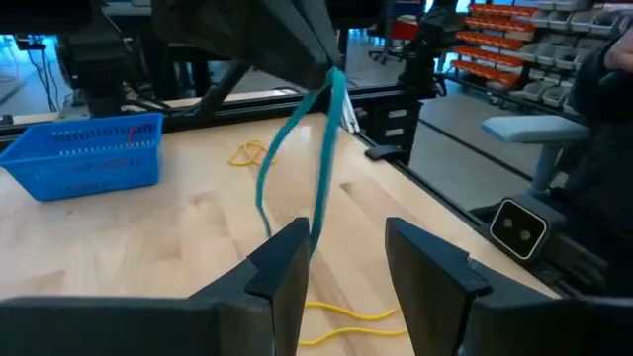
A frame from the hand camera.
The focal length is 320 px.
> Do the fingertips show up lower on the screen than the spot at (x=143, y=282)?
no
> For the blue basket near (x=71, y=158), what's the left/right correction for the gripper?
left by 27 cm
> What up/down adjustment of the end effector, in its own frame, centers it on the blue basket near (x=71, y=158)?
down by 4 cm
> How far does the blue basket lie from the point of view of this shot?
34 cm
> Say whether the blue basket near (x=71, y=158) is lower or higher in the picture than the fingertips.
higher
